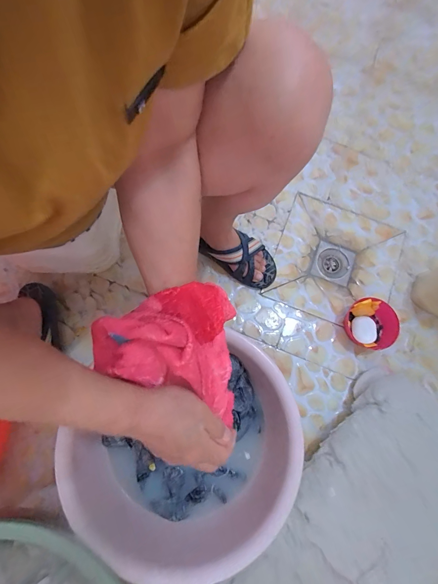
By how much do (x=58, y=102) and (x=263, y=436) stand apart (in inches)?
24.07

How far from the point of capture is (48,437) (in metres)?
0.62

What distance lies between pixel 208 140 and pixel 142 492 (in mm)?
607

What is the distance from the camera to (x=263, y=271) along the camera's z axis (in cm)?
70.6

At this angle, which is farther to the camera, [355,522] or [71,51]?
[355,522]

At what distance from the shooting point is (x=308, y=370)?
2.219 feet

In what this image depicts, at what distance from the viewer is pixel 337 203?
30.43 inches

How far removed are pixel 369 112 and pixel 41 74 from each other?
3.056 feet

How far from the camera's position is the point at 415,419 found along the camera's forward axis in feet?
1.87

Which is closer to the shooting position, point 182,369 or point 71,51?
point 71,51

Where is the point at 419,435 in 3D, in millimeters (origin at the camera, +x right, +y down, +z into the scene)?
(378, 270, 559)

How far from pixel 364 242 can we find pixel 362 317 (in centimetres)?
20.9

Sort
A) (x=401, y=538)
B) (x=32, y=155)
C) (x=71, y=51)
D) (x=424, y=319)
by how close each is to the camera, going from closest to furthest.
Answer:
1. (x=71, y=51)
2. (x=32, y=155)
3. (x=401, y=538)
4. (x=424, y=319)

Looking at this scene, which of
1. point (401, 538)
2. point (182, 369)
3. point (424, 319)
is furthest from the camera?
point (424, 319)

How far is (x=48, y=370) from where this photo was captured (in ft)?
0.86

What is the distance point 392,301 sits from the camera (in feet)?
2.36

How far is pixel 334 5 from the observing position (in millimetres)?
938

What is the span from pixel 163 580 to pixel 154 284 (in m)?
0.46

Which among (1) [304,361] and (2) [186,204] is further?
(1) [304,361]

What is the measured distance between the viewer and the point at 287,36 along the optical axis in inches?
9.28

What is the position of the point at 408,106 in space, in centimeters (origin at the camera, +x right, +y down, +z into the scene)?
(52.5, -51.3, 82.4)

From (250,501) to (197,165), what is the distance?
0.59m

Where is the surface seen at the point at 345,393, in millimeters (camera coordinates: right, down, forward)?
(283, 227, 664)
